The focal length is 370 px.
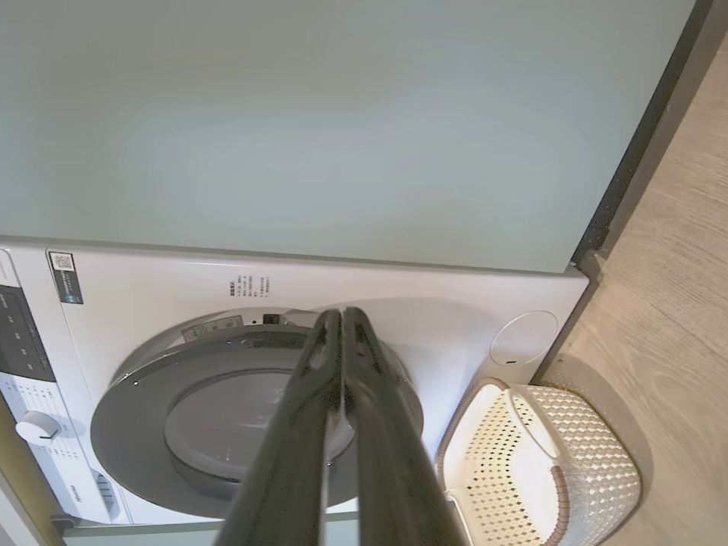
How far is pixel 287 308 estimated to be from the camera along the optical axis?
45.8 cm

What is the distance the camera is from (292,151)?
35.8cm

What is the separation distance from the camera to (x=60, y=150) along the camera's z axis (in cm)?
31.3

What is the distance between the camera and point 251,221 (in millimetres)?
384

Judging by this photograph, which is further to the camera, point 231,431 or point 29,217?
point 231,431

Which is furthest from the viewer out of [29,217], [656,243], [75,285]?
[656,243]

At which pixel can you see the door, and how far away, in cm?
(142, 425), 49.4 cm

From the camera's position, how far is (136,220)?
1.178ft

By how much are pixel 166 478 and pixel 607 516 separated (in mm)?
623

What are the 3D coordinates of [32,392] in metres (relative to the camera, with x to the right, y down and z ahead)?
(-0.445, 0.161, 0.461)

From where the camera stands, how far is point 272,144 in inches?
13.81

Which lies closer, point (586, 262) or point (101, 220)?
point (101, 220)

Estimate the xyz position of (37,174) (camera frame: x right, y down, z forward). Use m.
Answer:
(-0.303, -0.092, 0.318)

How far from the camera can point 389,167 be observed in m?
0.387

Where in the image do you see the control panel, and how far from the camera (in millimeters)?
(7, 326), 403 millimeters

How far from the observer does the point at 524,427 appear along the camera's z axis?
458 millimetres

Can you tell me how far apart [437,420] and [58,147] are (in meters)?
0.630

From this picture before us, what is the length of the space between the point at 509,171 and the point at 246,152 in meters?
0.283

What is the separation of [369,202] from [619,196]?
0.341 meters
